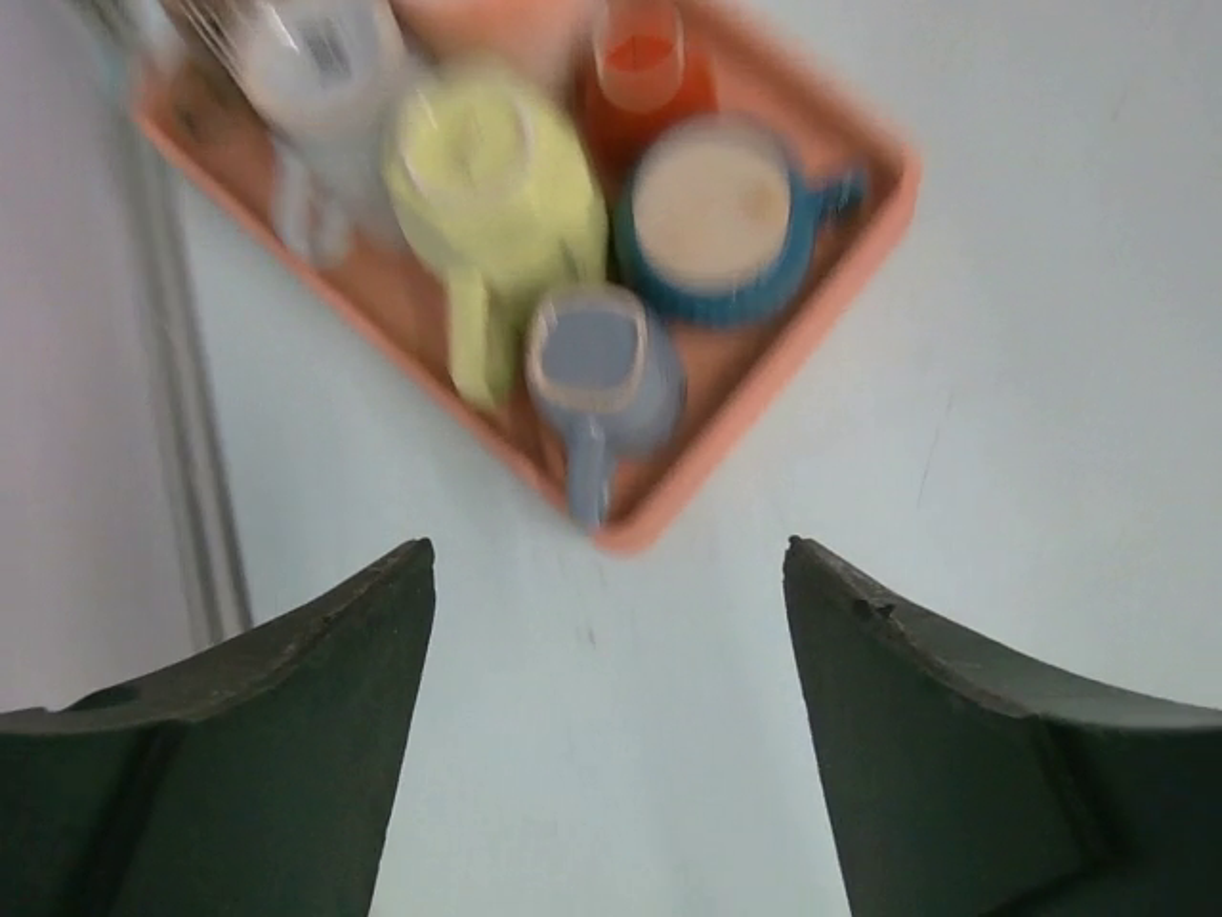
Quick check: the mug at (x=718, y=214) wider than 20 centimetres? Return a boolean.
false

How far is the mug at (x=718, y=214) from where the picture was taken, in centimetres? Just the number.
30

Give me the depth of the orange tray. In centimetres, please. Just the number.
38

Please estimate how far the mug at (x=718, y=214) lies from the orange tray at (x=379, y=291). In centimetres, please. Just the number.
18

